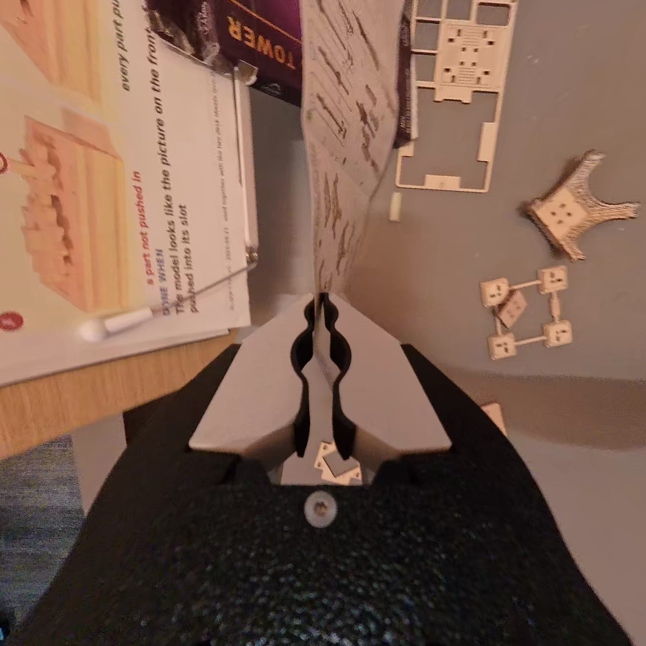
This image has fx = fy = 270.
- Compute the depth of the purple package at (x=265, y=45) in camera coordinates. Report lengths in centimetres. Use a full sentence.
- Measured from the camera, the purple package at (x=265, y=45) is 14.9 centimetres away.
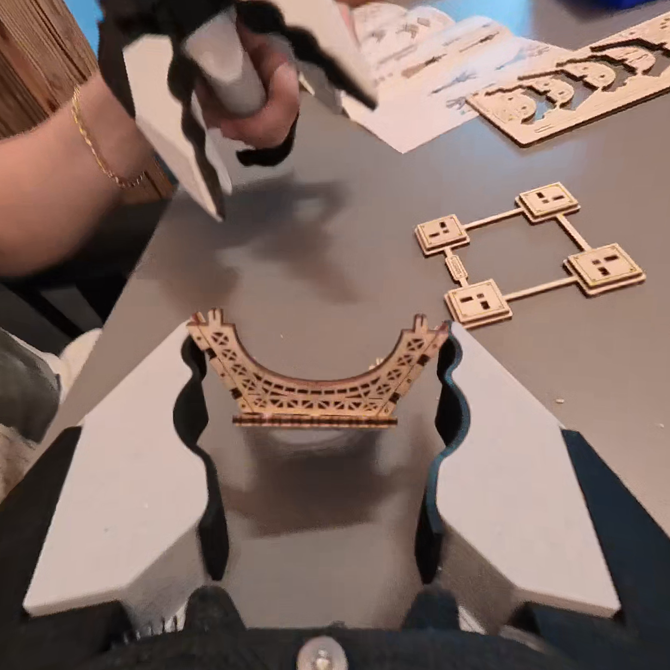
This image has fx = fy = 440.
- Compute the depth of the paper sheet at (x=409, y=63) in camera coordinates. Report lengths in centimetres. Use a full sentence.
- Measured from the camera, the paper sheet at (x=409, y=63) is 41.0 centimetres away.
